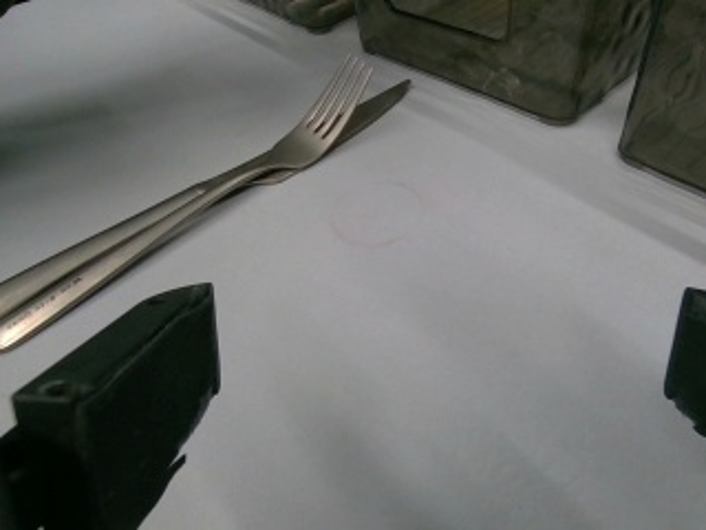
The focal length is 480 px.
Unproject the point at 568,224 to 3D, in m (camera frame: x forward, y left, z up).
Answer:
(0.177, -0.082, 0.016)

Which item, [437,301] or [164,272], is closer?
[437,301]

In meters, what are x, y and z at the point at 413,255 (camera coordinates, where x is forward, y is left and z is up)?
(0.181, -0.023, 0.004)

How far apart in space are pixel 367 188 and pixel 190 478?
0.424 ft

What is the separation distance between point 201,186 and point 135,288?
0.182 ft

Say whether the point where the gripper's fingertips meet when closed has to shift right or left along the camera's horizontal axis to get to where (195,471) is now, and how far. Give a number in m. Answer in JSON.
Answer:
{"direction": "left", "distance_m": 0.063}

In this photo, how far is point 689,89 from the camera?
6.23 inches

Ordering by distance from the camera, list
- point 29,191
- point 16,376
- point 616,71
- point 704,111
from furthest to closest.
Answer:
point 29,191, point 616,71, point 16,376, point 704,111

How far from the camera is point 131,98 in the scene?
0.309 m

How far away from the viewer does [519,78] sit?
21.8 centimetres

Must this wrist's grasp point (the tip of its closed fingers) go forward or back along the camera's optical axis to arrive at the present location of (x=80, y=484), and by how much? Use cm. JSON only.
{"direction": "back", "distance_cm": 5.5}

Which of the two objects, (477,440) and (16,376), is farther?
(16,376)

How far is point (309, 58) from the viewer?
305 millimetres

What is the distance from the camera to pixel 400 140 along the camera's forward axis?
23.1 centimetres

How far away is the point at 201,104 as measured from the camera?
28.8 cm

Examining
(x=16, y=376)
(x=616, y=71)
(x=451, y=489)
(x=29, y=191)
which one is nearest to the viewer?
(x=451, y=489)

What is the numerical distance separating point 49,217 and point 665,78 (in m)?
0.271

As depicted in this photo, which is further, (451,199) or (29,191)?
(29,191)

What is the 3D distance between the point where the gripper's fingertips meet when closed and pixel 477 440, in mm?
50

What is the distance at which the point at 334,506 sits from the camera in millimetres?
128

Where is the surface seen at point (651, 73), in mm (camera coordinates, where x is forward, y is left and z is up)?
(167, -110, 71)

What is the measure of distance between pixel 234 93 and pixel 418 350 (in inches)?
8.21

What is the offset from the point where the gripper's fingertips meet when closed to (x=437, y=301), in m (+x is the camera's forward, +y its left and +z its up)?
(0.054, -0.012, -0.006)

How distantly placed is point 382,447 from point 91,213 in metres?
0.181

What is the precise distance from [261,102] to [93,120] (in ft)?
0.342

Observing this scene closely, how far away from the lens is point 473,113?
23.4 centimetres

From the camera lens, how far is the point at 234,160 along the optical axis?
0.244 m
